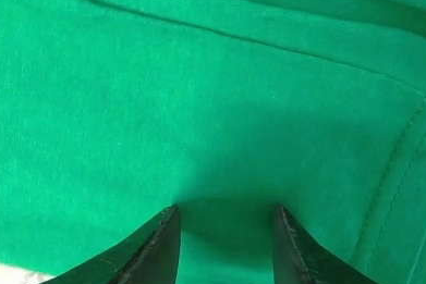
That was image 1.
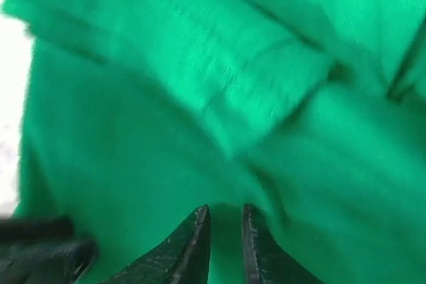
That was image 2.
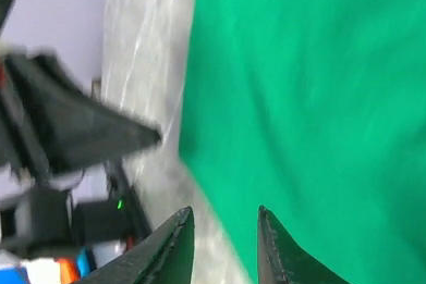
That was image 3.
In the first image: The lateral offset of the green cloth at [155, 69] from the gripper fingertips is 0.8 inches left.
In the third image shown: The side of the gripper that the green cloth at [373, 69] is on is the right.
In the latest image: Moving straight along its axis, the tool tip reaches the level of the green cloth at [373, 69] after 2.2 inches.
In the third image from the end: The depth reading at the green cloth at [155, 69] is 5.1 inches.
